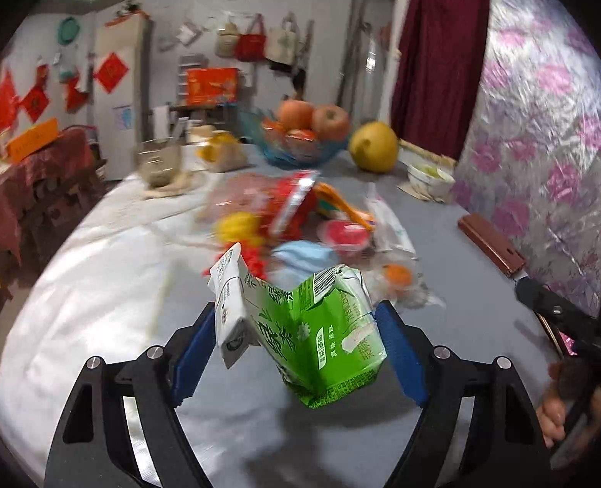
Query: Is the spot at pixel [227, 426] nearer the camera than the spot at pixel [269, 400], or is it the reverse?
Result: the spot at pixel [227, 426]
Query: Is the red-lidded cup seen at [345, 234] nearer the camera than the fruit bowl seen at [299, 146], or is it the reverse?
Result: the red-lidded cup
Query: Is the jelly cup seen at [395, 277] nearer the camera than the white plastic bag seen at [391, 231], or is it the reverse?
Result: the jelly cup
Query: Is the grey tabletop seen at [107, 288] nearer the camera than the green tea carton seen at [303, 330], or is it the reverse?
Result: the green tea carton
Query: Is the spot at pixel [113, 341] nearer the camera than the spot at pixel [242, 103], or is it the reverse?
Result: the spot at pixel [113, 341]
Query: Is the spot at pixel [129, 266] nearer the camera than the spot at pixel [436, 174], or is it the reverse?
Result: the spot at pixel [129, 266]
